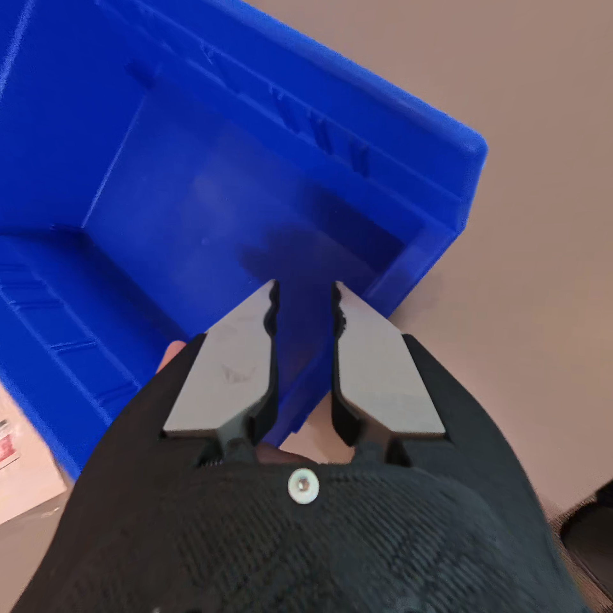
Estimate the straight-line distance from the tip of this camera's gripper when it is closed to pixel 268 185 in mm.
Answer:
95

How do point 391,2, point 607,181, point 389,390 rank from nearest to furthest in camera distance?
point 389,390, point 607,181, point 391,2

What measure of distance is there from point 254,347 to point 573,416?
0.193 meters

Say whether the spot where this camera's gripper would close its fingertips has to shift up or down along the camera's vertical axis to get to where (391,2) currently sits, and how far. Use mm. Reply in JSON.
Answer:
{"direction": "up", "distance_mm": 187}

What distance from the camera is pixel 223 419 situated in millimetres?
65

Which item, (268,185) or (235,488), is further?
(268,185)

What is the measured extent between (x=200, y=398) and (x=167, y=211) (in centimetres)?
21.2

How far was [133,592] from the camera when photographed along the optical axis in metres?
0.038

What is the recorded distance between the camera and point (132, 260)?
241 mm

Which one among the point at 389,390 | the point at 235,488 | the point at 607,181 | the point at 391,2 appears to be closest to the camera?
the point at 235,488

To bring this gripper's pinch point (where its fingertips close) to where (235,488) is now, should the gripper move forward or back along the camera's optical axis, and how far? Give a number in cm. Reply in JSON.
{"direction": "back", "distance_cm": 10.3}

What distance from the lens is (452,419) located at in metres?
0.066

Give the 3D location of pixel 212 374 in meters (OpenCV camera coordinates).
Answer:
(-0.029, 0.021, 0.078)

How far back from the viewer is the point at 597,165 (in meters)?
0.144

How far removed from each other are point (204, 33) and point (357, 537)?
0.605ft

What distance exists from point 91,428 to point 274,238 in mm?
165

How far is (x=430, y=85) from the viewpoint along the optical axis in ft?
0.544

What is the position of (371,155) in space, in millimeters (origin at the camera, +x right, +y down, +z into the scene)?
(27, -63, 108)

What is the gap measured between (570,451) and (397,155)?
0.196 meters

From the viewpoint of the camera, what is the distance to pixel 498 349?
0.161m

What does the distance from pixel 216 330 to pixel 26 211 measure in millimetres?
251

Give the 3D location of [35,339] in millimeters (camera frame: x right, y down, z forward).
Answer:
(-175, 21, 167)

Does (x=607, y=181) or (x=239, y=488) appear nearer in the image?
(x=239, y=488)

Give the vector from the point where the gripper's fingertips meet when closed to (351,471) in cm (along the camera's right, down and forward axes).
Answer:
(0.9, 4.8, -10.1)

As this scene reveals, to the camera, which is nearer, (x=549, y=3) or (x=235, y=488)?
(x=235, y=488)

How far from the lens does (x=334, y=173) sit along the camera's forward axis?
0.151 metres

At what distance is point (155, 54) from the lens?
0.184 metres
